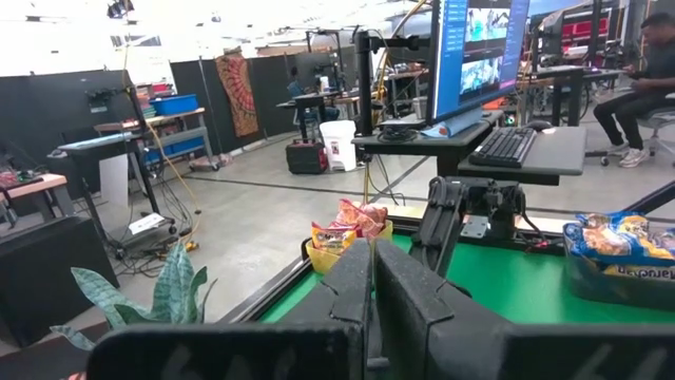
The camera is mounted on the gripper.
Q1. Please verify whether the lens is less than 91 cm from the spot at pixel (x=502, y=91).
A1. no

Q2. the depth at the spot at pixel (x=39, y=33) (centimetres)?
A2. Roughly 418 cm from the viewpoint.

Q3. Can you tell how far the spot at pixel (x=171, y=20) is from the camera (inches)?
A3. The camera is 197 in from the spot at pixel (x=171, y=20).

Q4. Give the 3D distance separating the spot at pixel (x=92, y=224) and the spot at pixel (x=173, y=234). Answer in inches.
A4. Approximately 41 in.

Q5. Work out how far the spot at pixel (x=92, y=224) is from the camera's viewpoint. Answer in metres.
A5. Looks like 2.25 m.

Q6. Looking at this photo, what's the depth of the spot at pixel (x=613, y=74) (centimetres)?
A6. Depth: 336 cm.

